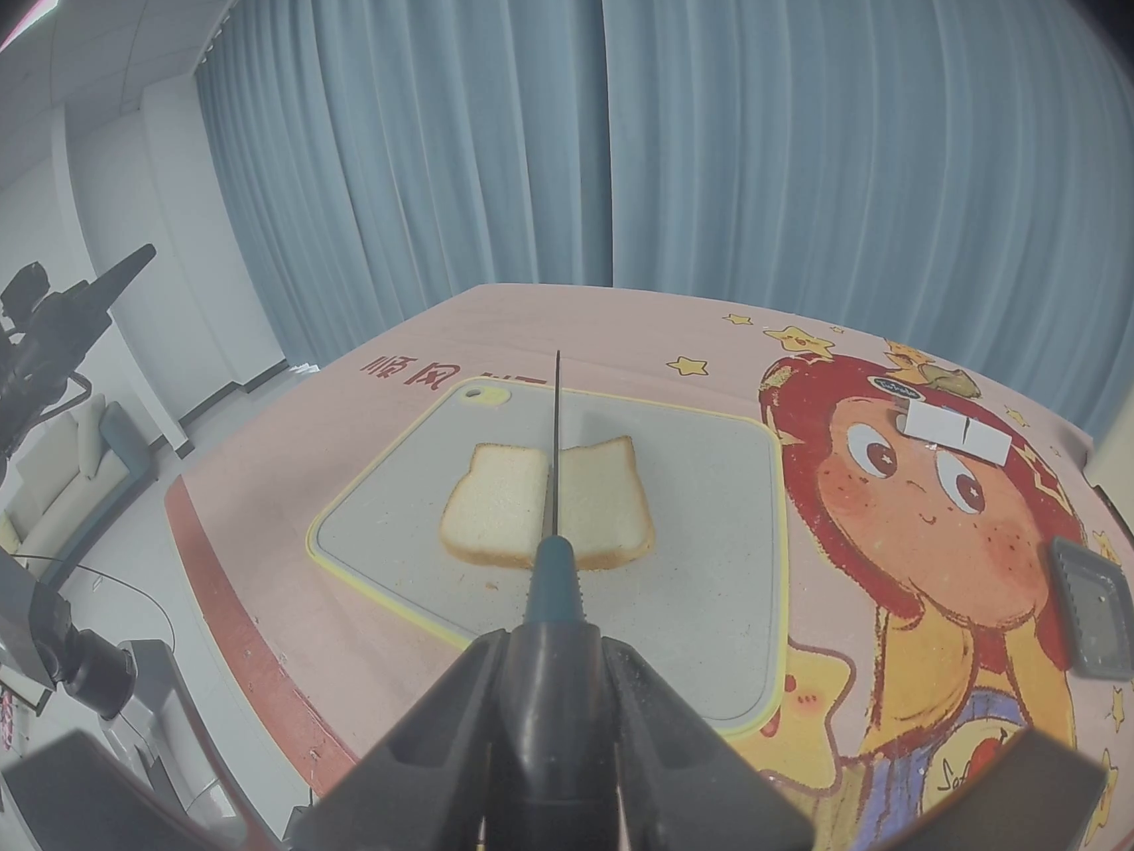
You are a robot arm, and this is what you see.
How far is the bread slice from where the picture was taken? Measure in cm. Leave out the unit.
17
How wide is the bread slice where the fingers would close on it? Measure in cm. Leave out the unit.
5
